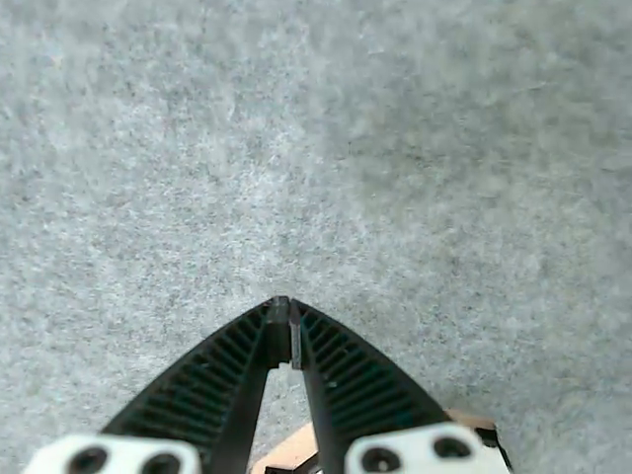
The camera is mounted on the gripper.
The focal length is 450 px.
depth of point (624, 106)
15.1 centimeters.
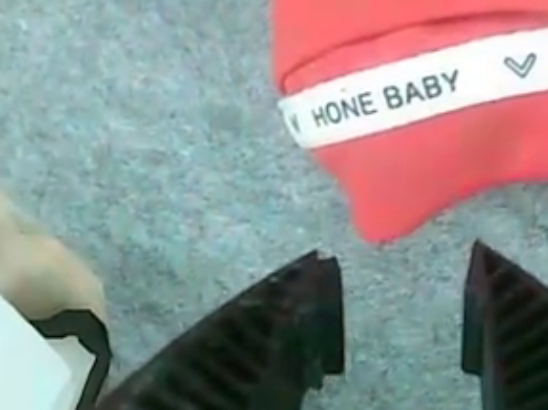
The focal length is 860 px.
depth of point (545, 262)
21.0 centimeters.
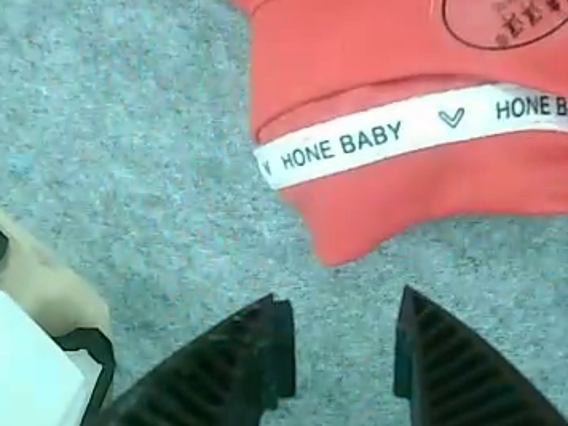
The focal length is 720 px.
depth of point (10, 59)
20.4 centimeters.
